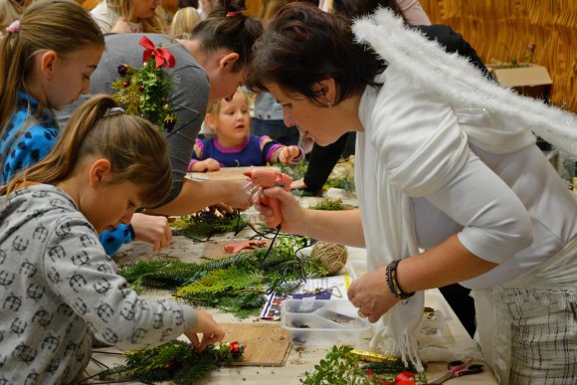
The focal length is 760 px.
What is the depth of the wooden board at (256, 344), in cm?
183.3
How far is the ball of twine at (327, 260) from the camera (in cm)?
231.8
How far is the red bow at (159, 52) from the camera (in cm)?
245.1
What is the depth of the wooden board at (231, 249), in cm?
261.5
